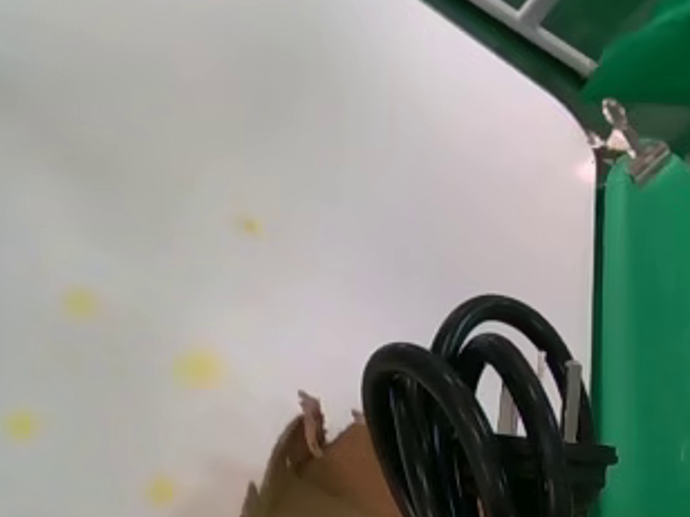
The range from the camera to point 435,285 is 0.484m.
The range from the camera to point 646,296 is 0.559m.
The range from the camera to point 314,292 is 0.439m.
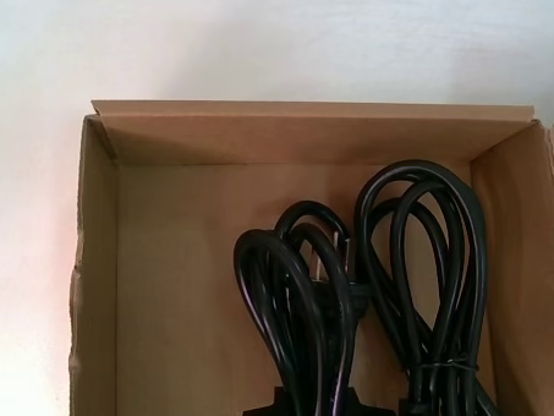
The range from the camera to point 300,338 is 0.151m.
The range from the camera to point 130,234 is 0.211m.
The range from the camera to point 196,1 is 0.245m.
